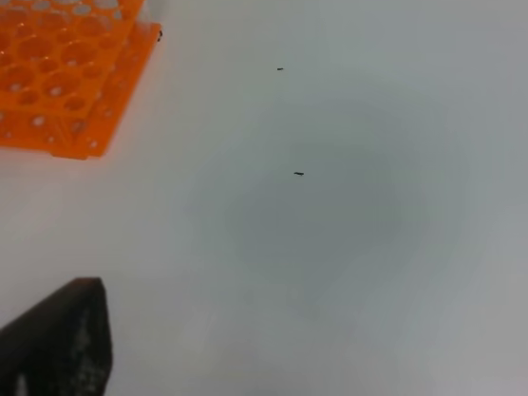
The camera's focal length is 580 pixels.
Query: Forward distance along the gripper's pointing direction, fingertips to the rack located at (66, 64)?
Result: 36.9 centimeters
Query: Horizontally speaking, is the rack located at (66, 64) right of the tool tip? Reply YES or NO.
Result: NO
